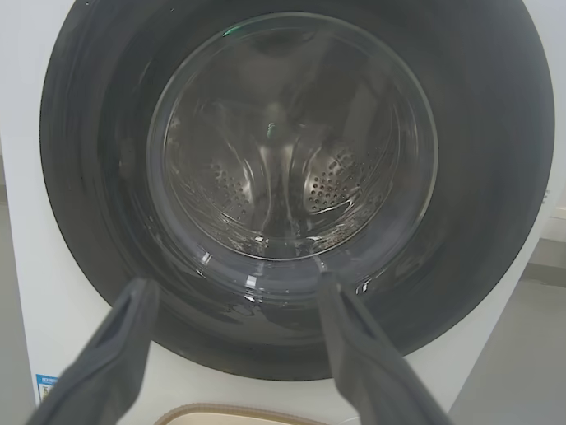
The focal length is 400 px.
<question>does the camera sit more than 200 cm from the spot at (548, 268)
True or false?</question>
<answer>false</answer>
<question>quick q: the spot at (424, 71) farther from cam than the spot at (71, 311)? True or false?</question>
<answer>false</answer>
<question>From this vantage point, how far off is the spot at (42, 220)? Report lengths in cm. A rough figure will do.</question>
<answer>41</answer>
